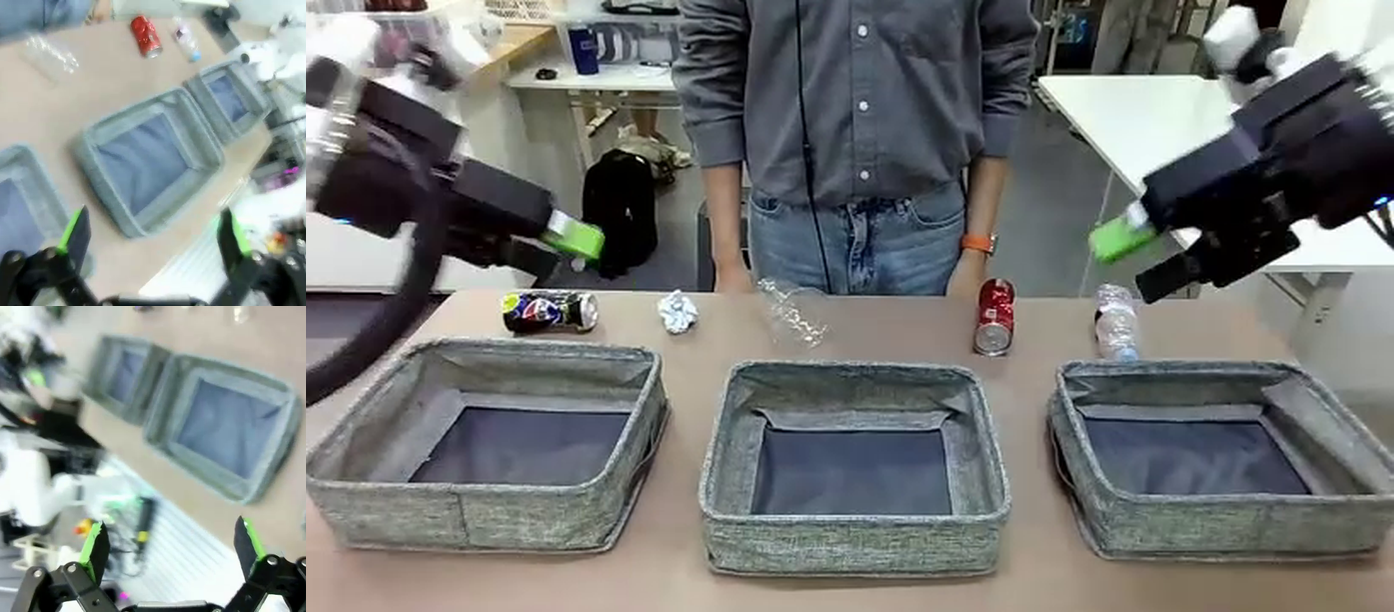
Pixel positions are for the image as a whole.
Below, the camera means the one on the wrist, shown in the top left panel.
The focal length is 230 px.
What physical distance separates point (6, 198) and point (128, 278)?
10.54 inches

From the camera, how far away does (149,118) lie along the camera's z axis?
53.3 centimetres

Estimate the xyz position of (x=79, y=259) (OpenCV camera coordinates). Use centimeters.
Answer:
(-3.9, 5.7, 11.0)

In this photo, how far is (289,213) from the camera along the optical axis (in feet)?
2.232

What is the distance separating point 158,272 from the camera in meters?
0.441

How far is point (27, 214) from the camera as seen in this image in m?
0.332

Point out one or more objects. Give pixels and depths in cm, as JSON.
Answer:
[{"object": "red can", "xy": [145, 35], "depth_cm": 57.4}, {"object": "cup", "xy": [51, 54], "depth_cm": 44.7}]

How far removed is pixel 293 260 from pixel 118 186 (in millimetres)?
382

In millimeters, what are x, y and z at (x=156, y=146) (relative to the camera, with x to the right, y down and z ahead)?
(8, -15, 524)

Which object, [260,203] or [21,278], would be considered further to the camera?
[260,203]

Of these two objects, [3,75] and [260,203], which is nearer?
[3,75]

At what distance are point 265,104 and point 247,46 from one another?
2.888 feet

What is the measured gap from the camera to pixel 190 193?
494mm

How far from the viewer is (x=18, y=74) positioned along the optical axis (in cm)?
39.4

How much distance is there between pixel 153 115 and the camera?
21.41 inches

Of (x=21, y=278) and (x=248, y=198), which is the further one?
(x=248, y=198)

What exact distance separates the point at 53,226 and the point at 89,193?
94mm

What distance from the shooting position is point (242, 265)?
0.287 feet
